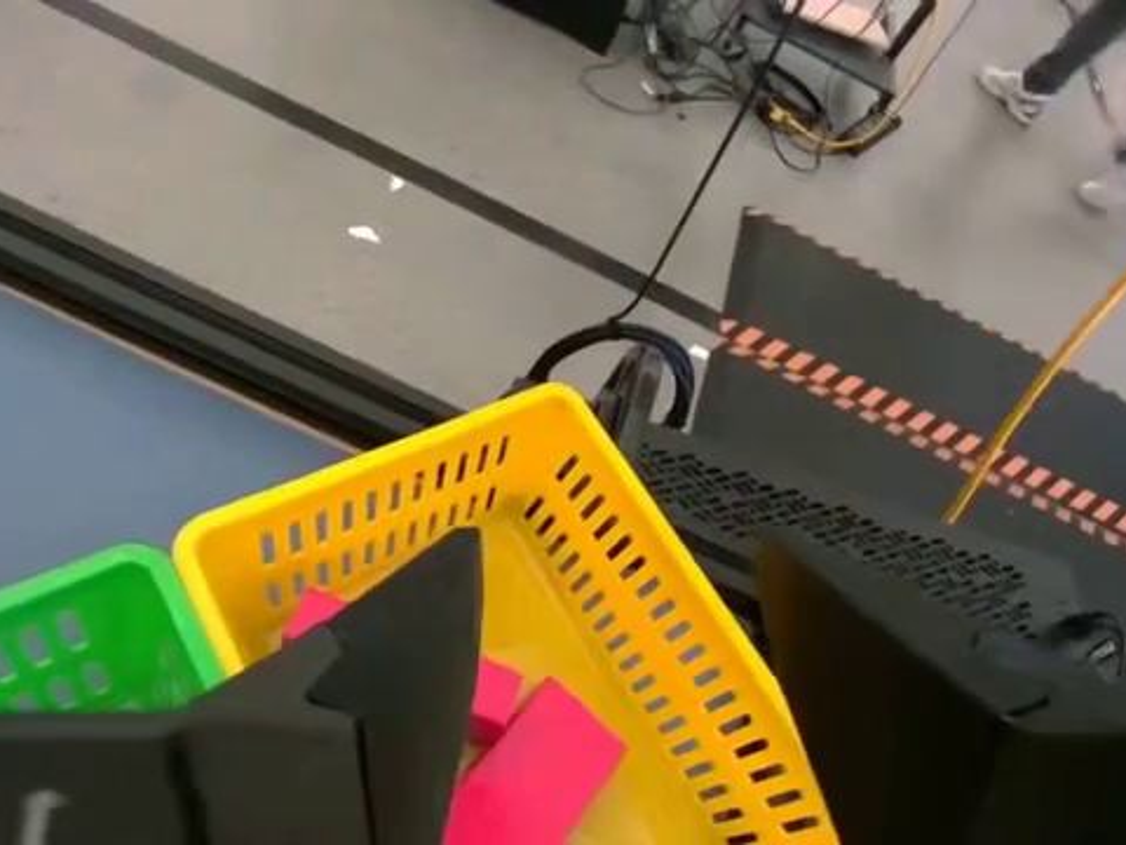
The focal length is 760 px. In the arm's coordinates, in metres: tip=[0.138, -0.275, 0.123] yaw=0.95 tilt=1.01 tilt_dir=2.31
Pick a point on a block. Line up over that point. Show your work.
Block: pixel (526, 794)
Going straight down, the gripper lands at: (442, 751)
Error right in the image ≈ 0.019 m
Error up in the image ≈ -0.012 m
Image right, in the arm's axes = (cos(yaw), sin(yaw)) = (cos(0.95), sin(0.95)) = (0.582, 0.813)
Image up, in the arm's axes = (-sin(yaw), cos(yaw)) = (-0.813, 0.582)
Move = error right * image right + error up * image up = 0.019 * (0.582, 0.813) + (-0.012) * (-0.813, 0.582) = (0.021, 0.008) m
New position = tip + move = (0.138, -0.275) + (0.021, 0.008) = (0.159, -0.267) m
Length of the move = sqrt(0.021^2 + 0.008^2) = 0.022 m
Lined up before the move (within 0.02 m)? 0.022 >= 0.02, so no
